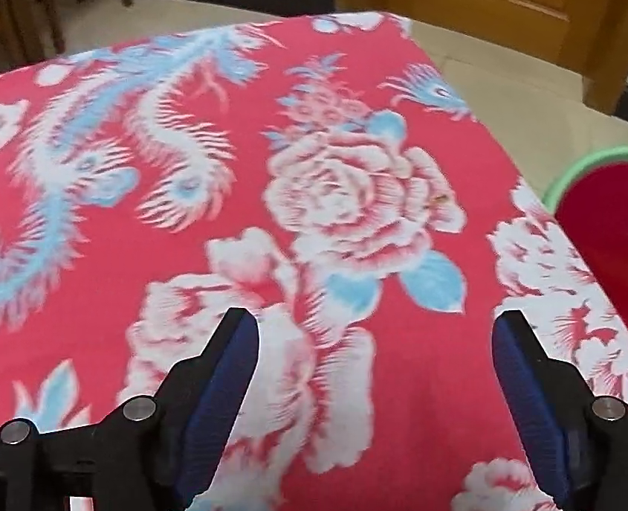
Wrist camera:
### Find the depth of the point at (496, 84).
about 127.3 cm

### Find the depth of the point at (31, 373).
about 20.1 cm

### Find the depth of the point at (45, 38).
about 143.6 cm

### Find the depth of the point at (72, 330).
about 21.7 cm

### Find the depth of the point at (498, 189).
about 27.4 cm

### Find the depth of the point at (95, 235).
about 25.2 cm

